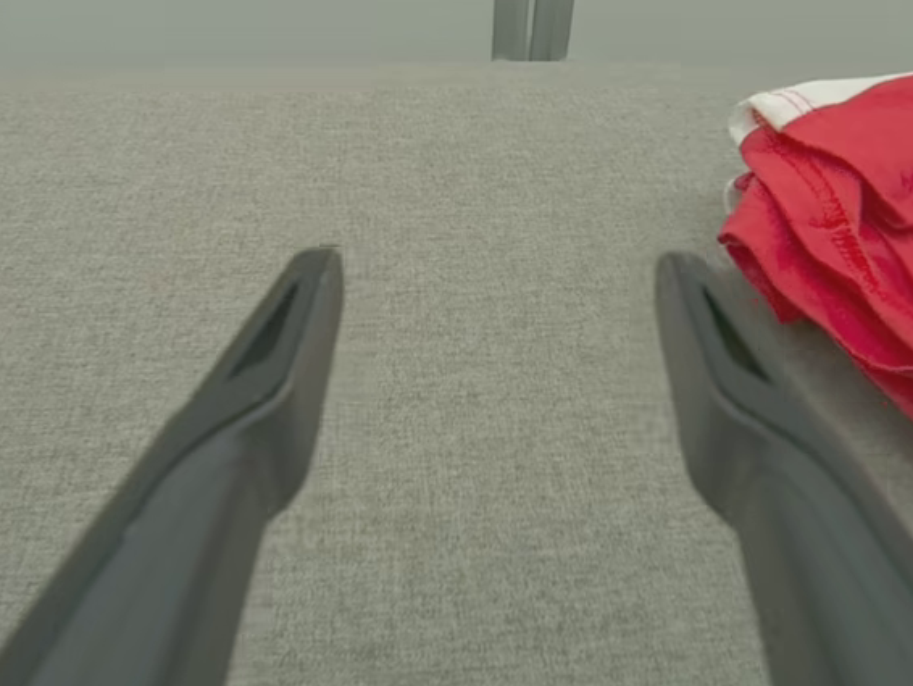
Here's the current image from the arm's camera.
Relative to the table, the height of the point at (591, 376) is 0.0 cm.
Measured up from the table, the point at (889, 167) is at 5.3 cm.
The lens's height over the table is 18.3 cm.
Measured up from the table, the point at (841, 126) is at 5.4 cm.
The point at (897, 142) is 5.4 cm above the table.
